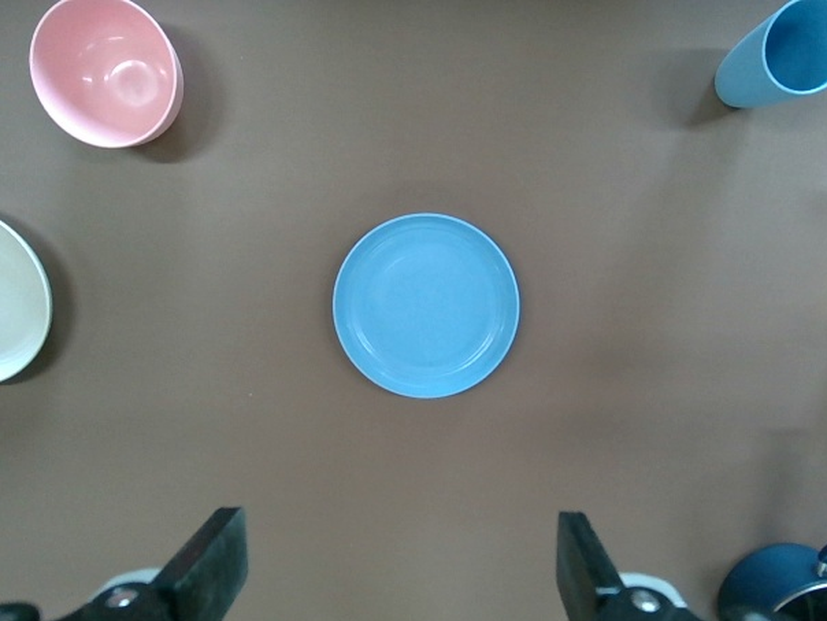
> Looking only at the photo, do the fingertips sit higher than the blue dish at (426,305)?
No.
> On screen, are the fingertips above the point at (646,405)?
No.
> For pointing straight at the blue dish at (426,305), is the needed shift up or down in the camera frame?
Up.
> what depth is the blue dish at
23.0 in.
